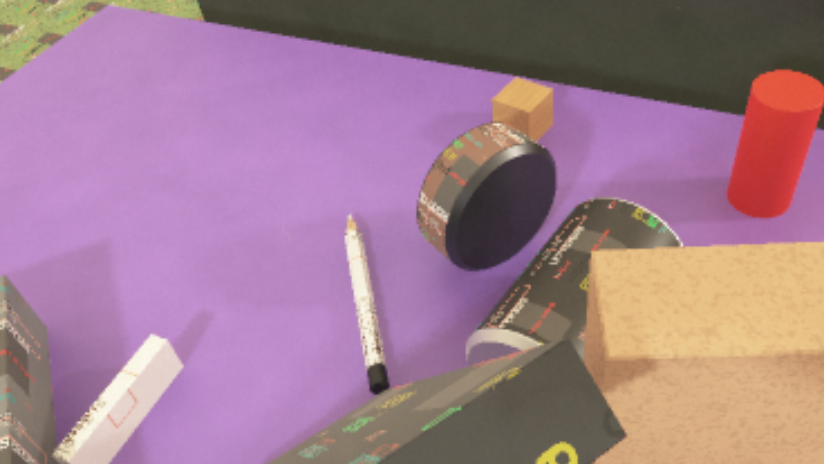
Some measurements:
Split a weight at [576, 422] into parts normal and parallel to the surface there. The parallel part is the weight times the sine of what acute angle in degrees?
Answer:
36°
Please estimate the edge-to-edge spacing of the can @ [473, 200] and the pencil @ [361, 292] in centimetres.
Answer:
4 cm
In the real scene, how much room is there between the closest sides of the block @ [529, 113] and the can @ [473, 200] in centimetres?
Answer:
6 cm
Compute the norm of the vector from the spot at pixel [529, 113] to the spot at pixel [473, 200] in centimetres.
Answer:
14 cm
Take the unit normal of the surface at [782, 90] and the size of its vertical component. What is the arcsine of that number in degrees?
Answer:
90°
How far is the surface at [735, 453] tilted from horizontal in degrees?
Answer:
90°
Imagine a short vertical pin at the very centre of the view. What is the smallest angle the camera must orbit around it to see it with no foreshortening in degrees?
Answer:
44°
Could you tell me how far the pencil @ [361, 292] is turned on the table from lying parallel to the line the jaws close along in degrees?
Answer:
77°
